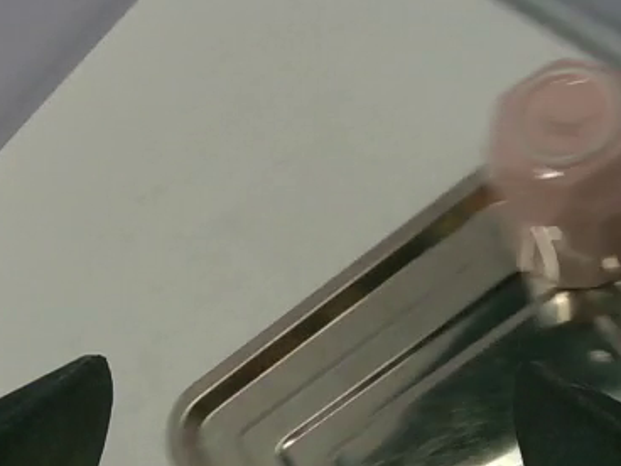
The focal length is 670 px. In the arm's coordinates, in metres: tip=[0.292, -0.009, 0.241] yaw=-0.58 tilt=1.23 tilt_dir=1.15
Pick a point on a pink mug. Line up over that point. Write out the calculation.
Pink mug: at (577, 144)
Spot straight below the gripper: (498, 458)
Error right in the image ≈ 0.061 m
Error up in the image ≈ 0.115 m
Image right, in the arm's axes = (cos(yaw), sin(yaw)) = (cos(-0.58), sin(-0.58)) = (0.836, -0.548)
Image up, in the arm's axes = (-sin(yaw), cos(yaw)) = (0.548, 0.836)
Move = error right × image right + error up × image up = 0.061 × (0.836, -0.548) + 0.115 × (0.548, 0.836) = (0.114, 0.063) m
Goal = tip + move = (0.292, -0.009) + (0.114, 0.063) = (0.406, 0.054) m
Length of the move = √(0.114² + 0.063²) = 0.130 m
Lined up before moving (within 0.02 m)? 0.130 ≥ 0.02, so no
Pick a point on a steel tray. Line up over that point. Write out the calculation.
Steel tray: at (345, 446)
Spot straight below the gripper: (498, 458)
Error right in the image ≈ -0.088 m
Error up in the image ≈ 0.009 m
Image right, in the arm's axes = (cos(yaw), sin(yaw)) = (cos(-0.58), sin(-0.58)) = (0.836, -0.548)
Image up, in the arm's axes = (-sin(yaw), cos(yaw)) = (0.548, 0.836)
Move = error right × image right + error up × image up = -0.088 × (0.836, -0.548) + 0.009 × (0.548, 0.836) = (-0.069, 0.056) m
Goal = tip + move = (0.292, -0.009) + (-0.069, 0.056) = (0.223, 0.047) m
Length of the move = √((-0.069)² + 0.056²) = 0.089 m
Lined up before moving (within 0.02 m)? 0.089 ≥ 0.02, so no
